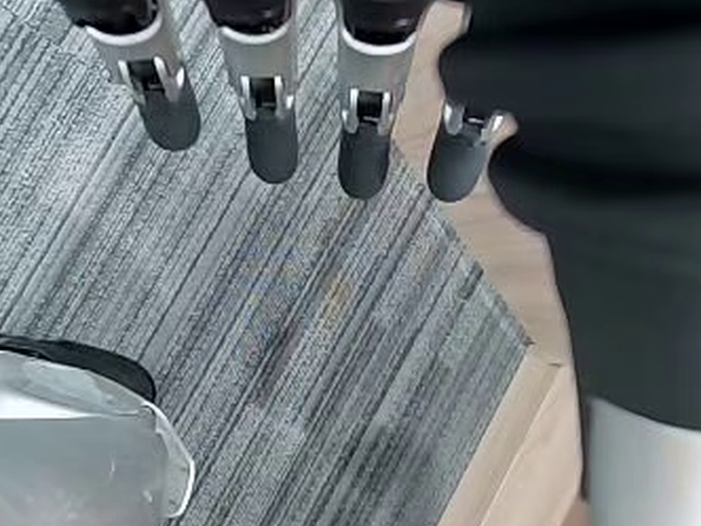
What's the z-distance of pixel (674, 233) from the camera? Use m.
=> 0.054m
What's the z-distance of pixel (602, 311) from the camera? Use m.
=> 0.062m
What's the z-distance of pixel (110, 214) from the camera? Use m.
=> 0.590m
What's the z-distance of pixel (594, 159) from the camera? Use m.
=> 0.059m
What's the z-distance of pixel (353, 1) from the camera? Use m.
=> 0.133m
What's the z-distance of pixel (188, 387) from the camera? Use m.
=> 0.617m
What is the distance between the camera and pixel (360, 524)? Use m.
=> 0.698m
